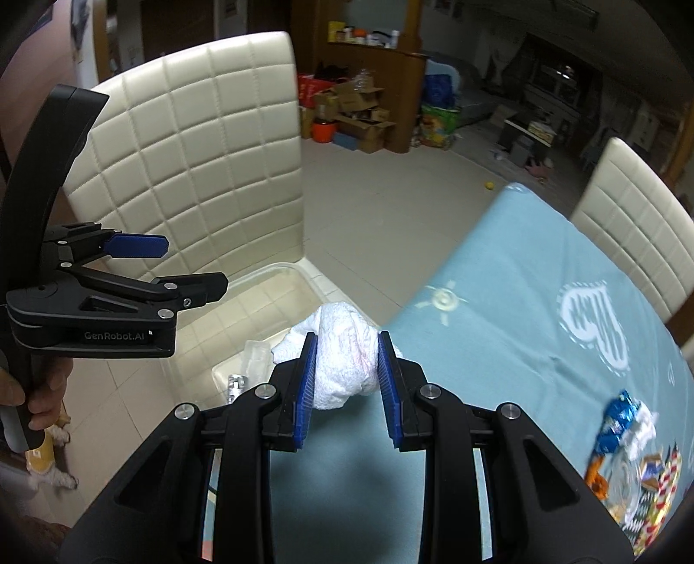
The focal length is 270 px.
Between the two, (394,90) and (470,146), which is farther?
(470,146)

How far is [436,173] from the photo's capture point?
73.04 inches

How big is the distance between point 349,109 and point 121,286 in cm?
211.7

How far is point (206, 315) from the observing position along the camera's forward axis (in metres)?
0.530

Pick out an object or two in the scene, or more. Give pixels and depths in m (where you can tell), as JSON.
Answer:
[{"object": "tissue", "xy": [342, 364], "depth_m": 0.104}, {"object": "bin", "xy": [277, 278], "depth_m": 0.432}, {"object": "bench", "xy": [628, 208]}]

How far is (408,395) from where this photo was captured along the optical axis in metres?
0.077

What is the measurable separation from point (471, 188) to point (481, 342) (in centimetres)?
193.9

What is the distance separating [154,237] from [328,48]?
7.903 ft

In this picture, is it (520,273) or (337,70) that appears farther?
(337,70)

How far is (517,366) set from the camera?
18.8 centimetres

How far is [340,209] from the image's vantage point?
1488 millimetres

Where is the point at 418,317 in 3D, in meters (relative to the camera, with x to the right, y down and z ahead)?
(0.060, 0.032, 0.218)

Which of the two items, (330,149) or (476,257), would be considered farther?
(330,149)

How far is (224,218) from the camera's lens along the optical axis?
418 millimetres

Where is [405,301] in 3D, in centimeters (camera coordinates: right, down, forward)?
(25.8, 9.8, 114.4)

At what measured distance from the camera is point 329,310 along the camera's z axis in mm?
121

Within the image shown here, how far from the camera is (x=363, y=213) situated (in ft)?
4.853

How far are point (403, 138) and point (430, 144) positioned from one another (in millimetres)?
409
